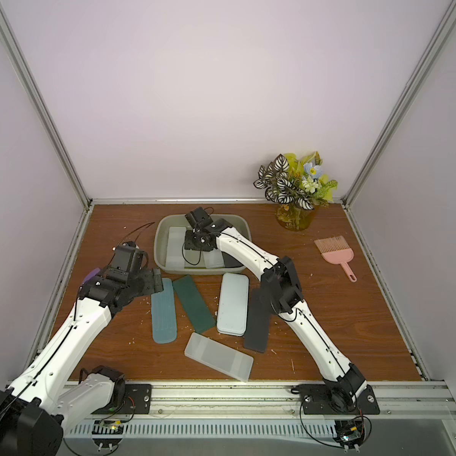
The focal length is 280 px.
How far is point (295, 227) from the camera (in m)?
1.113
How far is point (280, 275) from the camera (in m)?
0.720
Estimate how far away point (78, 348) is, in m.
0.466
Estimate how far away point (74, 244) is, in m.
1.160
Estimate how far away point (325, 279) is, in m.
0.990
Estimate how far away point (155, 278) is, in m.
0.738
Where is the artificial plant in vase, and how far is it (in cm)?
(298, 187), 93.1 cm
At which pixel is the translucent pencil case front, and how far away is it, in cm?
(224, 359), 80.4 cm
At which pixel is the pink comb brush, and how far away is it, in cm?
(335, 250), 106.2 cm
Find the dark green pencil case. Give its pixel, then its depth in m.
(199, 316), 0.899 m
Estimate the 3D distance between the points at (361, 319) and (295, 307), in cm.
38.3
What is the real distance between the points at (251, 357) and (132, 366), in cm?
35.3
